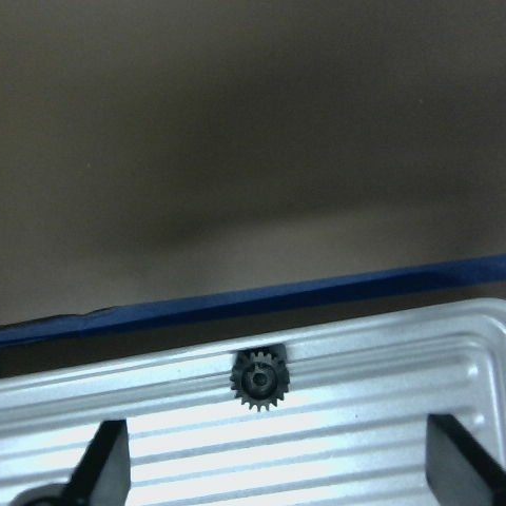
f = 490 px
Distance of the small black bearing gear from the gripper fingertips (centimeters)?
2.2 centimeters
